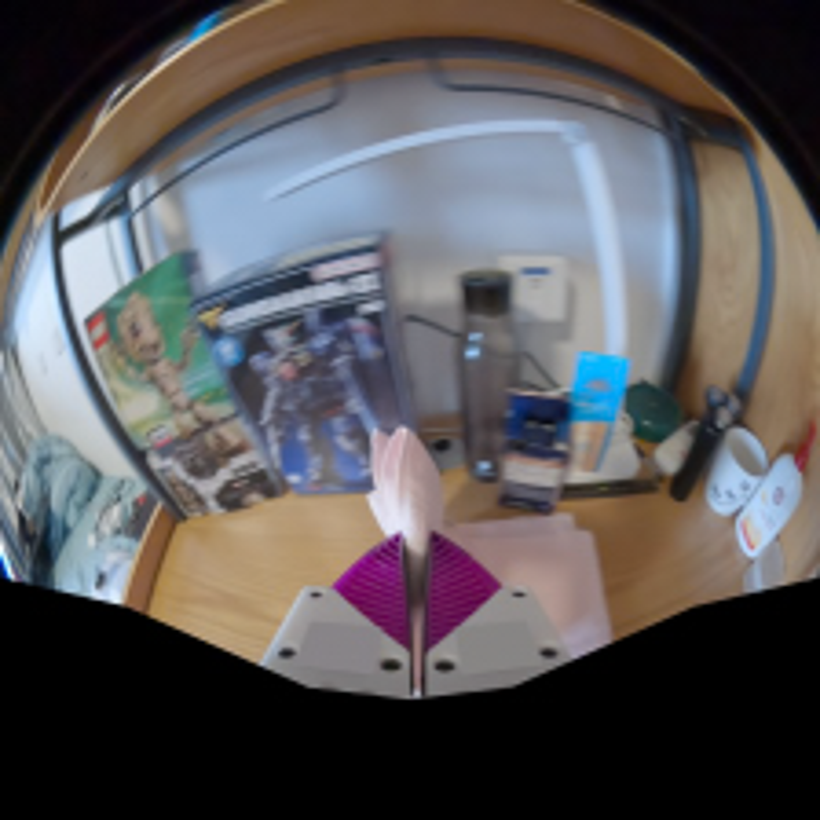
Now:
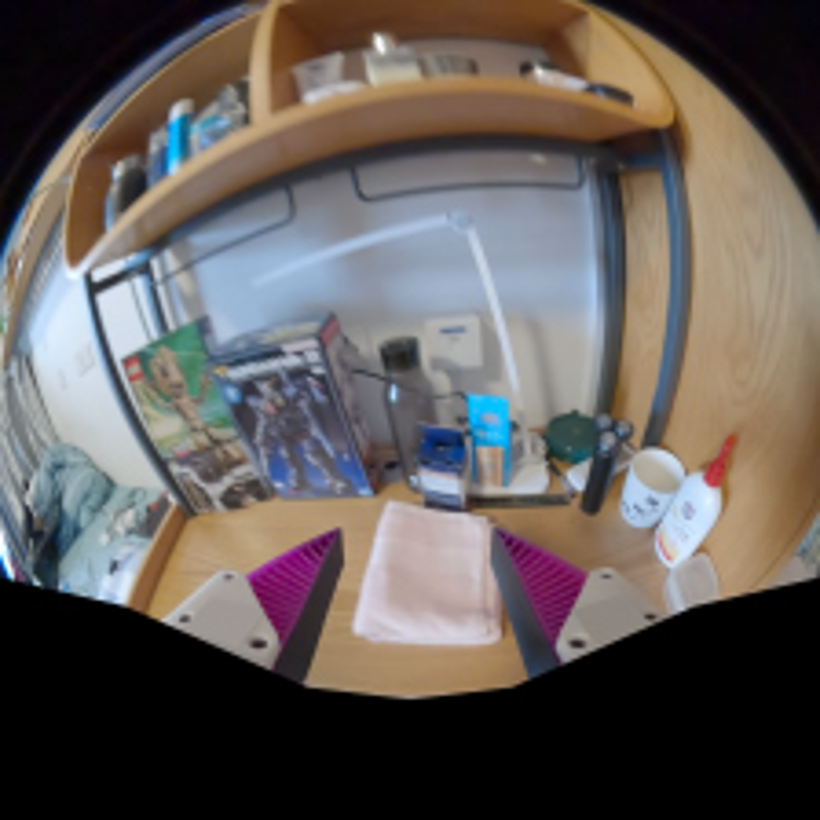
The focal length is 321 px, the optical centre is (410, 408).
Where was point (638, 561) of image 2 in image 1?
[722, 554]
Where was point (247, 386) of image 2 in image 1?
[251, 337]
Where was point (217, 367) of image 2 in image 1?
[208, 312]
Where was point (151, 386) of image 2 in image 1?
[119, 351]
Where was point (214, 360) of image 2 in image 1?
[204, 301]
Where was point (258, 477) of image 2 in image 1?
[264, 469]
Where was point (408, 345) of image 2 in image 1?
[499, 281]
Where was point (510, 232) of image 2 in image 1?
hidden
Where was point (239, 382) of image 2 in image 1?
[240, 332]
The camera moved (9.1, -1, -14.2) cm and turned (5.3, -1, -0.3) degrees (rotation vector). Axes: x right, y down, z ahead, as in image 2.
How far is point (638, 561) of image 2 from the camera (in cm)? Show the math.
Same point in image 1: (722, 554)
Lens distortion: too large to triangulate
Depth: about 32.3 cm
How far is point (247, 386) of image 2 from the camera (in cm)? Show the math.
Same point in image 1: (251, 337)
Lens distortion: too large to triangulate
Depth: about 41.7 cm
